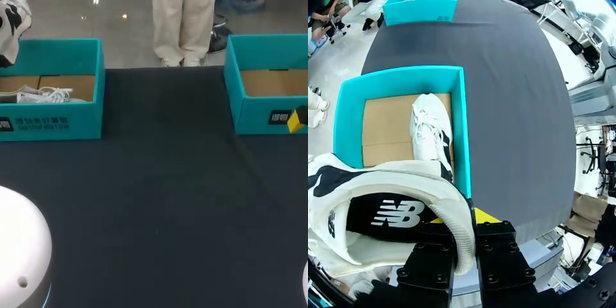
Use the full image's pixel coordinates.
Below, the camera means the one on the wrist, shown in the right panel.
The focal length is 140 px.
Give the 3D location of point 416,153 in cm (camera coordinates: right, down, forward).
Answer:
(-9.9, -0.2, 28.2)

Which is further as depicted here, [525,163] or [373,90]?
[525,163]

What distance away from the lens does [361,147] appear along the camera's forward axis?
0.324 meters

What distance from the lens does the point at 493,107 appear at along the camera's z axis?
1.394 feet

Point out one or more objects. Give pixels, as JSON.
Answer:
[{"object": "shoe", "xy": [358, 211]}]

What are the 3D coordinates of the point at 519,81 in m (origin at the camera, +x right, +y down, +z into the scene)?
(0.229, -0.292, 0.452)

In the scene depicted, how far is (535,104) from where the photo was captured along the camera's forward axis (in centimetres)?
46.7

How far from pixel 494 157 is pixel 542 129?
10.05 inches

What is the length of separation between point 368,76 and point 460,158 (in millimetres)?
292

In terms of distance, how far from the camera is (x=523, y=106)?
453 mm

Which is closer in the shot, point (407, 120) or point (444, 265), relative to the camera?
point (444, 265)

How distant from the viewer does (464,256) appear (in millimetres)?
69

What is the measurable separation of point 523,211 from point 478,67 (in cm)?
57.4

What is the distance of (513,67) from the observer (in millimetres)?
447

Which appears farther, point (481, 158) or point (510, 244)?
point (481, 158)

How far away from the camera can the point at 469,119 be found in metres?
0.406

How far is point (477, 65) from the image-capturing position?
0.411 meters

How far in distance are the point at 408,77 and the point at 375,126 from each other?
17.6 centimetres
